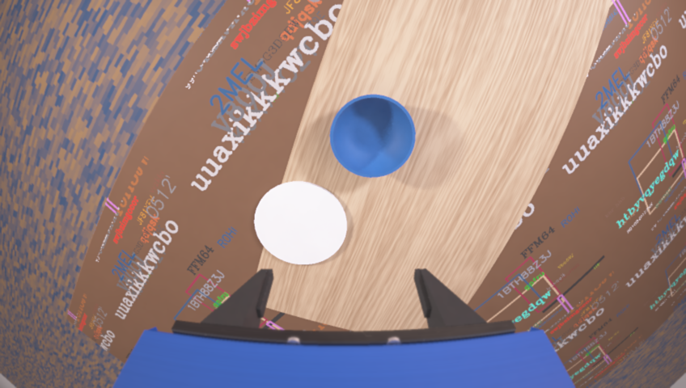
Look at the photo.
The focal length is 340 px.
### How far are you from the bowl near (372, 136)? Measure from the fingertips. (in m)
approx. 0.201 m

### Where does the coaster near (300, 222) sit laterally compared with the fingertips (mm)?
48 mm left

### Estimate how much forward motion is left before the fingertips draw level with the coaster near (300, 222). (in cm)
approx. 19.7 cm

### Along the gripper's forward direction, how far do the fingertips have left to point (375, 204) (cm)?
approx. 20.1 cm

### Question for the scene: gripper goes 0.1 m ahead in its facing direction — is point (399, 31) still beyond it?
yes

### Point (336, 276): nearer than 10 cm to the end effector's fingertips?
no

